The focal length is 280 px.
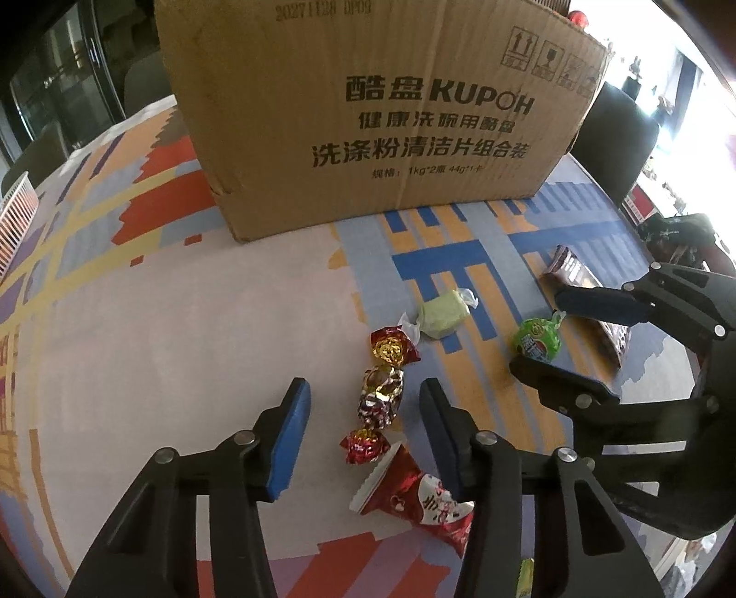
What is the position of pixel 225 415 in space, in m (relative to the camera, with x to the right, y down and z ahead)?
(-0.066, 0.049, 0.117)

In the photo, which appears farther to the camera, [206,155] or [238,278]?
[238,278]

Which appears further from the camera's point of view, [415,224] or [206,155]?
[415,224]

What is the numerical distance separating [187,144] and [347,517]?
34.0 centimetres

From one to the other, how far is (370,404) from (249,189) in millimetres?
112

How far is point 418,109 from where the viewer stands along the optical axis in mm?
102

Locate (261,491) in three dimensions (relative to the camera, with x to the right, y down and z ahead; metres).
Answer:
(-0.027, 0.047, 0.060)

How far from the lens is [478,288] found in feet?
0.499

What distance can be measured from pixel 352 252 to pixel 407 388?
0.263 feet

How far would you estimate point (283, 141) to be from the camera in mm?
102

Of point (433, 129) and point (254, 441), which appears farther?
point (433, 129)

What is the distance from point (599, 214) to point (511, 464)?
0.914 feet

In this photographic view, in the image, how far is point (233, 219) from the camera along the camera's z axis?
13.4 cm

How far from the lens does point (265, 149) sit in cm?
10.2

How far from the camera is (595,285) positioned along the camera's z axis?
0.149 m

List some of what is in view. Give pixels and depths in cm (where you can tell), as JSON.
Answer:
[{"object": "cardboard box", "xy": [368, 106], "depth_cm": 9.6}, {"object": "red-and-white packet", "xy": [414, 502], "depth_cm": 8.9}, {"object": "green wrapper", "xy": [527, 577]}, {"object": "red-and-gold foil candy", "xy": [382, 391], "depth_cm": 10.7}]

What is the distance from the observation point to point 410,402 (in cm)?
12.5

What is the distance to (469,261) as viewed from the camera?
0.159 meters
